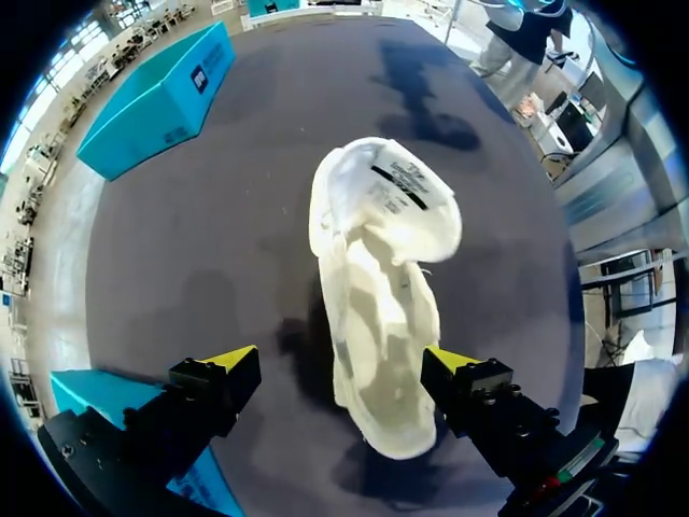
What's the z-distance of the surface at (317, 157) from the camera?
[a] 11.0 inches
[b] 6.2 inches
[a] 11.0 inches

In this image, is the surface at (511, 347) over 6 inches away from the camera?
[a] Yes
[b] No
[a] Yes

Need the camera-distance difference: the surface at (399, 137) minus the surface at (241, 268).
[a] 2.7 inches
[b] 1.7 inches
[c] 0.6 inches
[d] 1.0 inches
[b] 1.7 inches

